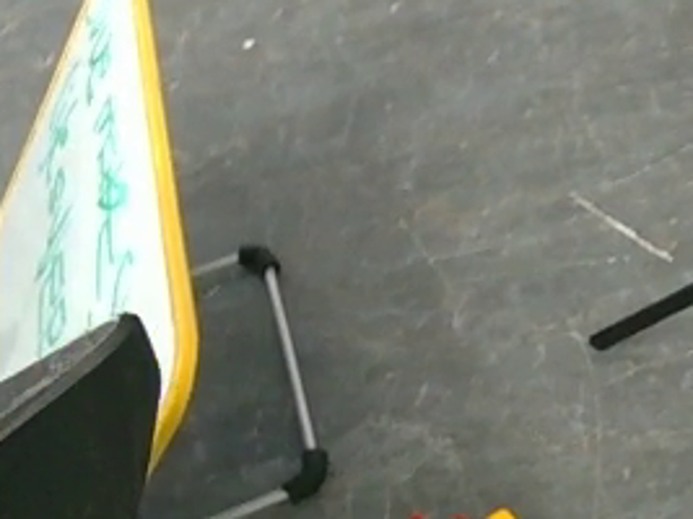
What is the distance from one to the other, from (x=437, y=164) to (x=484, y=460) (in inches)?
7.35

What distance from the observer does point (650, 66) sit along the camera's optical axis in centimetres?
58.8

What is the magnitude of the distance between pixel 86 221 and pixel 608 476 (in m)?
0.230

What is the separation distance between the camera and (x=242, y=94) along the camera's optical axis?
0.695 metres

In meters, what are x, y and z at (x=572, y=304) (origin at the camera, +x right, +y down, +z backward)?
(0.103, 0.021, -0.501)

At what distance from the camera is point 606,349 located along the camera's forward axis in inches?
18.85

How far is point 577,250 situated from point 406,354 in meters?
0.094

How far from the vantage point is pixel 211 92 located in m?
0.709

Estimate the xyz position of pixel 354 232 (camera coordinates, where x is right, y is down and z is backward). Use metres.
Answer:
(0.006, -0.014, -0.582)

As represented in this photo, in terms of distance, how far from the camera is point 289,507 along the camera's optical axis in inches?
19.04

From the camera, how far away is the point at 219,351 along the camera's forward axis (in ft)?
1.834

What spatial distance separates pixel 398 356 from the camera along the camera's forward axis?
51.6 cm

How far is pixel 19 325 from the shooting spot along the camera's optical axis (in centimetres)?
52.6

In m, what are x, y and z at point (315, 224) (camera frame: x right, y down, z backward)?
(-0.014, -0.019, -0.596)

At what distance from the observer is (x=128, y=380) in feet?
0.465

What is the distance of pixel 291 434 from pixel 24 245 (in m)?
0.162
